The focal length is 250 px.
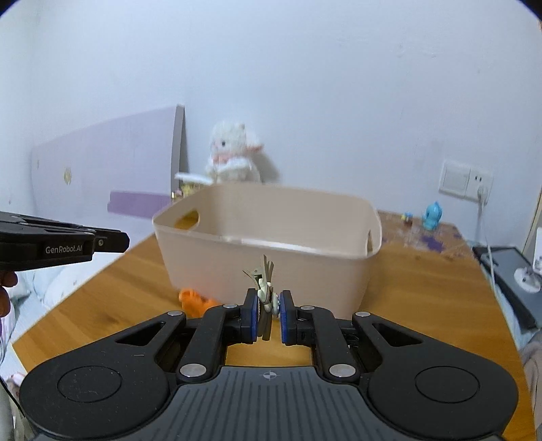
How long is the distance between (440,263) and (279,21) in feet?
2.369

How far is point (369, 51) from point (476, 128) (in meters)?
0.348

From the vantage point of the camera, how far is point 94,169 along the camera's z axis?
86.9 cm

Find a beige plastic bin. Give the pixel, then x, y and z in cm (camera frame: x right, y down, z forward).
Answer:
[321, 277], at (5.2, 4.0, 25.7)

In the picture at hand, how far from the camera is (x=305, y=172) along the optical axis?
2.278ft

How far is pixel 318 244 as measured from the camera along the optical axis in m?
0.456

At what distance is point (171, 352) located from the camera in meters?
0.070

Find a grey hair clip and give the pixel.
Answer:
(263,282)

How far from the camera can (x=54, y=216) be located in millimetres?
1140

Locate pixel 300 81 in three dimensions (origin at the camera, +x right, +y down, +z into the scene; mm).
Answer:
(78, -415, 577)

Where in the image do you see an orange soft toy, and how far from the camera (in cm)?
(196, 300), 32.4 cm

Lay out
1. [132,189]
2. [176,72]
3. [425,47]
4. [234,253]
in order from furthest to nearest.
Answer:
[132,189]
[176,72]
[425,47]
[234,253]

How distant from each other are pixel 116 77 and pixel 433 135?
3.723 ft

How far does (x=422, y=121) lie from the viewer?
1.697ft

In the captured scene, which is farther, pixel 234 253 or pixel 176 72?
pixel 176 72

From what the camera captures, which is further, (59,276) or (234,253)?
(59,276)

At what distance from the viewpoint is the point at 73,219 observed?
104.8cm

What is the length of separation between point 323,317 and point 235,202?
1.312 feet

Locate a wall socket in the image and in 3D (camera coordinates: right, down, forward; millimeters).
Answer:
(466, 180), at (535, -159, 530)

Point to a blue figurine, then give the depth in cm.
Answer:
(431,217), 54.9 cm

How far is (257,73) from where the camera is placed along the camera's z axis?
1.965ft

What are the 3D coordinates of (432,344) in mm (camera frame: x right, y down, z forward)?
(49, 33, 61)
